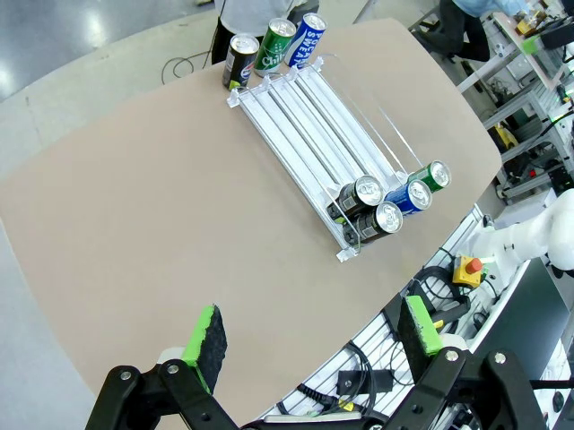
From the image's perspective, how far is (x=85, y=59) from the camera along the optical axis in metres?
1.41

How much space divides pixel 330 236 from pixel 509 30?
1.83m

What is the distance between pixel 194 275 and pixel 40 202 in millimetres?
303

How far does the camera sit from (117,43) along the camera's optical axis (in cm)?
149.0

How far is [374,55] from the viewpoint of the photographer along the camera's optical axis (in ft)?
2.56

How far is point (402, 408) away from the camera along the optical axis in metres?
0.09

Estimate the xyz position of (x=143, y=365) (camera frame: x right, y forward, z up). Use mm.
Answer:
(-224, 440, -229)

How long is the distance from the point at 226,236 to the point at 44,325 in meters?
1.10

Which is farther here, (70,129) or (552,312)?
(70,129)

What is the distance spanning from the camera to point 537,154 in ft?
6.40

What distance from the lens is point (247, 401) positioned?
0.47 meters

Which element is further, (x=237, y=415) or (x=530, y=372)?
(x=530, y=372)

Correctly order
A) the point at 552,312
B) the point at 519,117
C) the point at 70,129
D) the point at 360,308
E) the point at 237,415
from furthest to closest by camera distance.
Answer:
1. the point at 519,117
2. the point at 70,129
3. the point at 552,312
4. the point at 360,308
5. the point at 237,415

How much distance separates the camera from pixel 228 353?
19.19 inches

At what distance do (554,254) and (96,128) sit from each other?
1.04 m

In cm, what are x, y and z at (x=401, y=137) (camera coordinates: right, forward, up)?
(26.8, 70.8, 19.0)

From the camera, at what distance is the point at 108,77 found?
143.0cm

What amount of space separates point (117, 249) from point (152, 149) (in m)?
0.18

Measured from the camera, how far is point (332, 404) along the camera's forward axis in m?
0.63

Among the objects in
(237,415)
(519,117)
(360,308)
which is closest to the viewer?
(237,415)

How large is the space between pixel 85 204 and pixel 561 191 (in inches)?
102.11

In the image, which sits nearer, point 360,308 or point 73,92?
point 360,308

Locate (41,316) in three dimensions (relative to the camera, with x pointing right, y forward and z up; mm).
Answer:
(-1009, 1026, -403)
